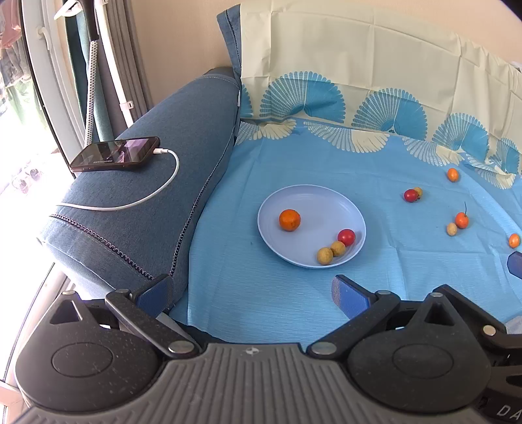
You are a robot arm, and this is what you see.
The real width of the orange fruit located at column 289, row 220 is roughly 3.9 cm.
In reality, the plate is 19.9 cm wide.
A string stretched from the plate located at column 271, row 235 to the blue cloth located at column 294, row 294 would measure 11.3 cm.
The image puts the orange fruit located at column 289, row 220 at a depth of 41.7 cm.
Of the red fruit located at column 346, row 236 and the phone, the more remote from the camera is the red fruit.
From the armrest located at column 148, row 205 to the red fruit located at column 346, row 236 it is 31.9 cm.
